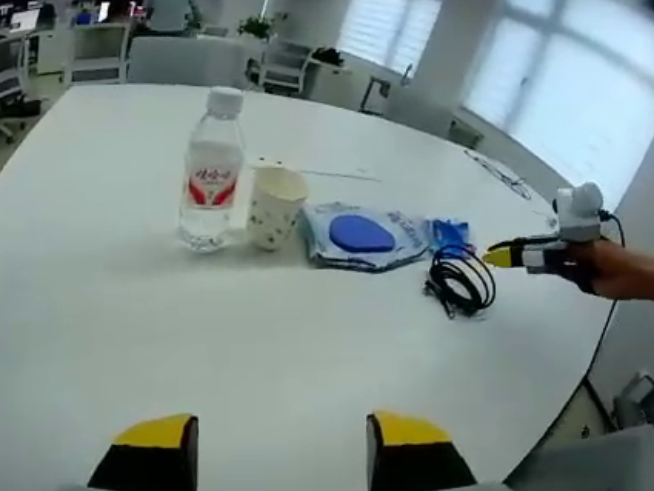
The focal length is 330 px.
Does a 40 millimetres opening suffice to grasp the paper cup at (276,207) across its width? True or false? False.
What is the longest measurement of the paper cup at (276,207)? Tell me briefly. Estimated 100 millimetres.
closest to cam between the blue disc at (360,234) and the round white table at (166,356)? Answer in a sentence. The round white table is the nearer one.
